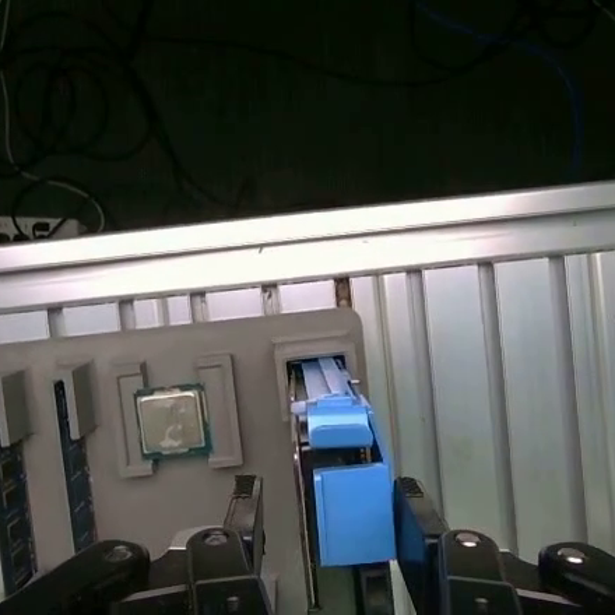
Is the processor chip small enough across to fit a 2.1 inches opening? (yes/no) Yes
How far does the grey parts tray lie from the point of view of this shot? Around 11.7 inches.
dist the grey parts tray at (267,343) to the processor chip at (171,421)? Around 2.5 inches.
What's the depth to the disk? About 6.2 inches.
